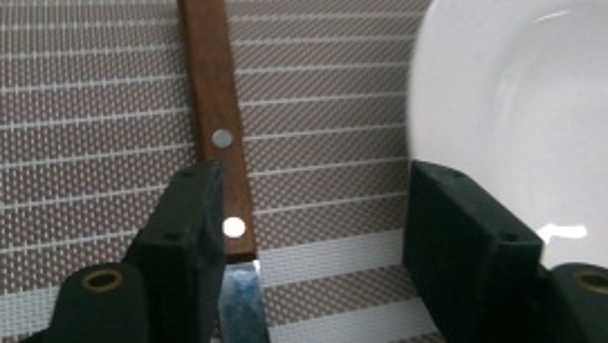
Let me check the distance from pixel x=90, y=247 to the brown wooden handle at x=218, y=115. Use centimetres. about 5.6 cm
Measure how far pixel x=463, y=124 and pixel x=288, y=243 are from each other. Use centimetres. about 6.6 cm
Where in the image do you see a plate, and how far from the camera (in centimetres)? x=577, y=93, 19.9 cm
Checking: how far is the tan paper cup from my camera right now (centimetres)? not in view
